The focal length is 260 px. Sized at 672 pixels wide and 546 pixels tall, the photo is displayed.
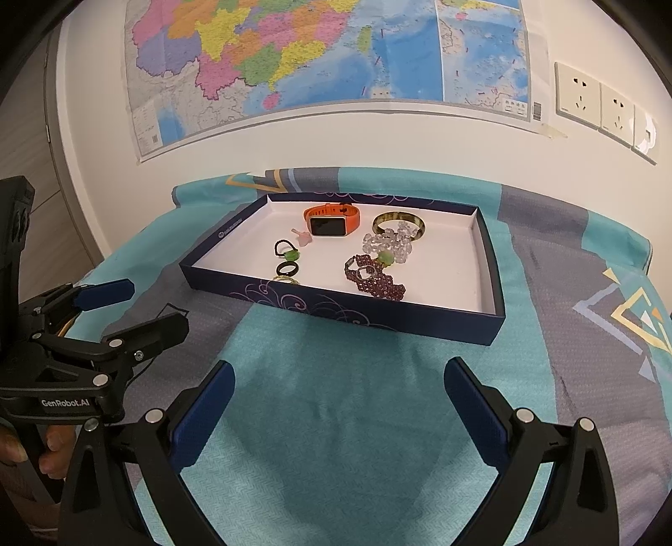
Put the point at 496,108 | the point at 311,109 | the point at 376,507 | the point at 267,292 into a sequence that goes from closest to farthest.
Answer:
the point at 376,507 < the point at 267,292 < the point at 496,108 < the point at 311,109

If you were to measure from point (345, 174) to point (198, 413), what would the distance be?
1.256 ft

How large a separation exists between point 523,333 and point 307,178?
1.243 feet

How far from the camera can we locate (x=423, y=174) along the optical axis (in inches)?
13.45

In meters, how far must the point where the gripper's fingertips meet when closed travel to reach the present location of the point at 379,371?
0.045

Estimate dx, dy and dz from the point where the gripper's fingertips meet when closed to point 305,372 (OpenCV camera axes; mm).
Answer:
(-23, 19, 38)

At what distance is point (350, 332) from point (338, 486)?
0.361ft

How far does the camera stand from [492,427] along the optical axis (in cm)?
6.4

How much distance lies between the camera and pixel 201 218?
40.9 cm

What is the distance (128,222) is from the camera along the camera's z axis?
73.8 cm

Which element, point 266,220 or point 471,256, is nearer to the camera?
point 471,256

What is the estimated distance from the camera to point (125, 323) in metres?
0.217

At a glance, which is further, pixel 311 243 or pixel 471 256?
pixel 311 243

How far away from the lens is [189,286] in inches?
9.94

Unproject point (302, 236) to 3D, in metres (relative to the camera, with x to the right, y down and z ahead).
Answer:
(-0.039, -0.061, 0.284)

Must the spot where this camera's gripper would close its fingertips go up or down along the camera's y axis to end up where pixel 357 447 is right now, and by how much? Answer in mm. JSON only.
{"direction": "down", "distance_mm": 51}

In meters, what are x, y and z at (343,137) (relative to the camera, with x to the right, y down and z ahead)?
(0.010, -0.242, 0.356)

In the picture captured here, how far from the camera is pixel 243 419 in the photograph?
142mm

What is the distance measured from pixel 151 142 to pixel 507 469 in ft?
2.674

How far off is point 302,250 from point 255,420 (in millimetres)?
186

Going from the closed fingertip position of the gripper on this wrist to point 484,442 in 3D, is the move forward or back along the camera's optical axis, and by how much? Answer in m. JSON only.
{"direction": "back", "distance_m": 0.062}

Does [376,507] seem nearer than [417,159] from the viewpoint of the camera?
Yes

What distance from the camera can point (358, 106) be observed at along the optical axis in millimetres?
314

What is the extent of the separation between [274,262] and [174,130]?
0.498m

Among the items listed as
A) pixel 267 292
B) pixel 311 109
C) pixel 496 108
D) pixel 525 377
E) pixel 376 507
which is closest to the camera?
pixel 376 507

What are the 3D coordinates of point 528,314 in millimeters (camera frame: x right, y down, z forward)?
(166, 20, 178)

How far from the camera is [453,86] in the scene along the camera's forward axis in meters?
0.246
